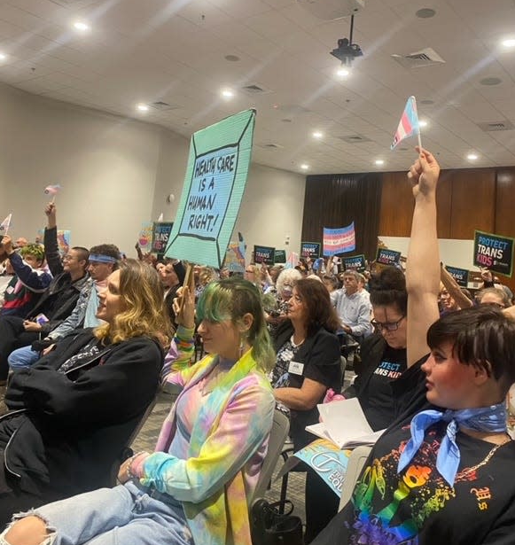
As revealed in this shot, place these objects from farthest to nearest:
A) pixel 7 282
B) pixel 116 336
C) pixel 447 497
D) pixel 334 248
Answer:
pixel 334 248 → pixel 7 282 → pixel 116 336 → pixel 447 497

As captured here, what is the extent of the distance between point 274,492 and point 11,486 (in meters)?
1.77

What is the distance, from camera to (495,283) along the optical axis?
6822mm

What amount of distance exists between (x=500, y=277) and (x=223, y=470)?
491 inches

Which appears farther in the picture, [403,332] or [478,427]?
[403,332]

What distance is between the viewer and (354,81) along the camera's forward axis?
305 inches

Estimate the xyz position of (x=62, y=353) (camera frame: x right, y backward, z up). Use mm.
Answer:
(-897, -2234, -371)

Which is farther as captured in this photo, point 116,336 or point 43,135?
point 43,135

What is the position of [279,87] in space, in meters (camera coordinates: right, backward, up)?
(0.38, -8.33, 3.18)

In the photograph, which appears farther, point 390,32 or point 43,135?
point 43,135

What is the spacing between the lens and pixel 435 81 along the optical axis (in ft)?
24.3

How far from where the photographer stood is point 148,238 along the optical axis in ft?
29.6

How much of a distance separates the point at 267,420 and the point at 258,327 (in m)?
0.37

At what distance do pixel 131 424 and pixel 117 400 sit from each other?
0.15 meters

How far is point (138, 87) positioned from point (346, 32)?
4.31m

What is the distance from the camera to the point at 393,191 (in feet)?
48.3

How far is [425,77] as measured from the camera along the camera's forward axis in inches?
288

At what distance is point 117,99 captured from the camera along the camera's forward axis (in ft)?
31.6

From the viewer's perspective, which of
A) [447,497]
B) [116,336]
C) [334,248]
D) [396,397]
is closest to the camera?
[447,497]

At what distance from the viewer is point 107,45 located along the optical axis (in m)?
7.15

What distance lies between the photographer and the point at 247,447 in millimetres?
1477

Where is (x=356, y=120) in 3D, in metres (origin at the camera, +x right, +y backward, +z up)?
(1.99, -9.70, 3.05)

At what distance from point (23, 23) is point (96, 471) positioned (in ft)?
22.7
